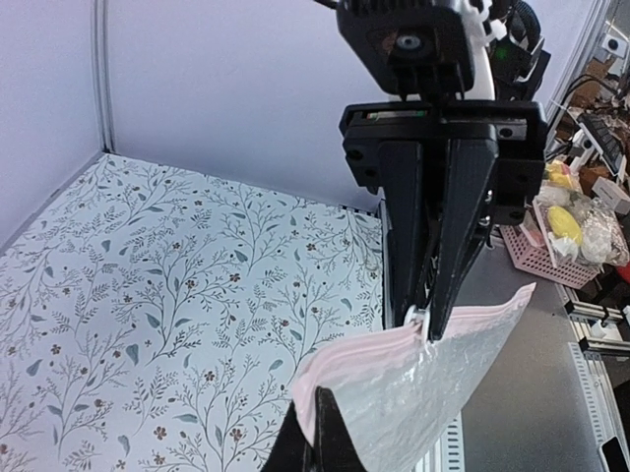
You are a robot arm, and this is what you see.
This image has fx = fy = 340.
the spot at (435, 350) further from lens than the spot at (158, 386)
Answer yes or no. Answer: No.
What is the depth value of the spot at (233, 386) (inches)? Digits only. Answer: 16.1
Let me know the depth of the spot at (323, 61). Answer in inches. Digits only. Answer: 23.8
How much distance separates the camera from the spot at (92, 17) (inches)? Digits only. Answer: 21.1
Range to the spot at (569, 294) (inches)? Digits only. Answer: 27.4
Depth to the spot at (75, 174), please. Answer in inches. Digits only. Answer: 25.5
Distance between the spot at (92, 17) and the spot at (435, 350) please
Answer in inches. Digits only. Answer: 34.1
